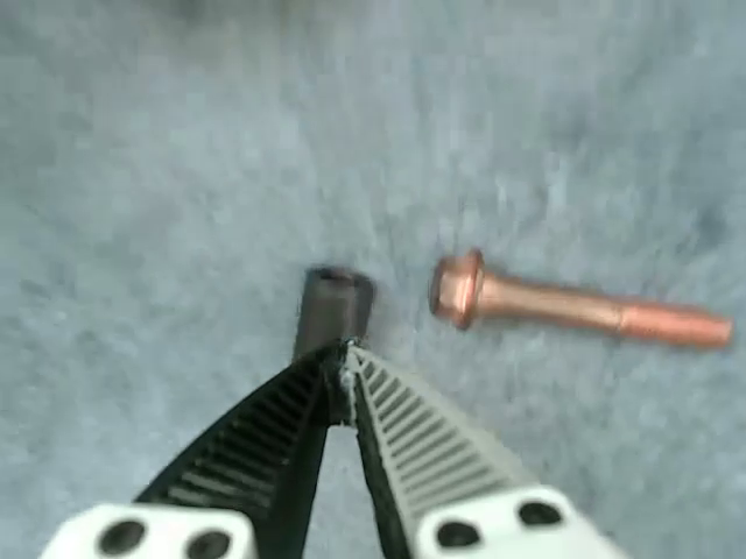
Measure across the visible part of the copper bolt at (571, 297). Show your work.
Physical size ≈ 6.3 cm
Edge pixels: (433, 286), (680, 306)
Apparent size = √((680 − 433)² + (306 − 286)²) = 248 px
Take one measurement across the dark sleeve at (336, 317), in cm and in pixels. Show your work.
Physical size ≈ 1.8 cm
Edge pixels: (300, 311), (368, 323)
Apparent size = √((368 − 300)² + (323 − 311)²) = 69 px
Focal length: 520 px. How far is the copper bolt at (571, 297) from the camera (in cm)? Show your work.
Distance = focal length × physical size ÷ apparent size = 520 × 6.3 ÷ 248 = 13.2 cm
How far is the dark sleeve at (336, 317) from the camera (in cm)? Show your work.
Distance = focal length × physical size ÷ apparent size = 520 × 1.8 ÷ 69 = 13.6 cm
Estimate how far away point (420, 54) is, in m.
0.12
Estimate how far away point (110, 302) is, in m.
0.15
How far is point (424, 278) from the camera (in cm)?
13.9
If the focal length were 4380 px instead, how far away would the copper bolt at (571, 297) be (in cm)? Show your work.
Distance = focal length × physical size ÷ apparent size = 4380 × 6.3 ÷ 248 = 111.3 cm
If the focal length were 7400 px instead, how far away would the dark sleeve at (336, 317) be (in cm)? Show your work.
Distance = focal length × physical size ÷ apparent size = 7400 × 1.8 ÷ 69 = 193.0 cm
